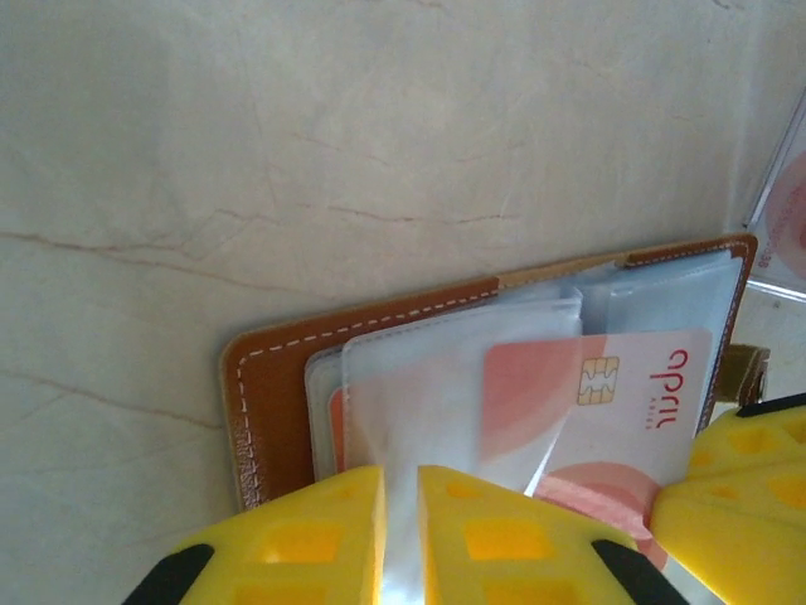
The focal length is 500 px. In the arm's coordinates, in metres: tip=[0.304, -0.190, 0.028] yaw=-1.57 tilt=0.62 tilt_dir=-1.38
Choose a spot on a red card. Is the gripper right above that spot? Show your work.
Red card: at (642, 403)
Where the gripper would land: (390, 482)
Gap right in the picture ≈ 0.062 m
Gap up in the picture ≈ 0.003 m
Picture right, in the arm's axes = (cos(yaw), sin(yaw)) = (cos(-1.57), sin(-1.57)) = (0.001, -1.000)
Picture up, in the arm's axes = (-sin(yaw), cos(yaw)) = (1.000, 0.001)
Move = gap right * picture right + gap up * picture up = 0.062 * (0.001, -1.000) + 0.003 * (1.000, 0.001) = (0.003, -0.062) m
Target = tip + move = (0.304, -0.190) + (0.003, -0.062) = (0.307, -0.252) m
Distance to move = sqrt(0.003^2 + (-0.062)^2) = 0.062 m
Lined up (within 0.02 m)? 0.062 >= 0.02, so no
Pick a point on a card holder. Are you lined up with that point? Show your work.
Card holder: at (271, 403)
Where the gripper would land: (390, 482)
Gap right in the picture ≈ -0.020 m
Gap up in the picture ≈ 0.022 m
Picture right, in the arm's axes = (cos(yaw), sin(yaw)) = (cos(-1.57), sin(-1.57)) = (0.001, -1.000)
Picture up, in the arm's axes = (-sin(yaw), cos(yaw)) = (1.000, 0.001)
Move = gap right * picture right + gap up * picture up = -0.020 * (0.001, -1.000) + 0.022 * (1.000, 0.001) = (0.022, 0.020) m
Target = tip + move = (0.304, -0.190) + (0.022, 0.020) = (0.326, -0.170) m
Distance to move = sqrt(0.022^2 + 0.020^2) = 0.030 m
Lined up (within 0.02 m)? 0.030 >= 0.02, so no
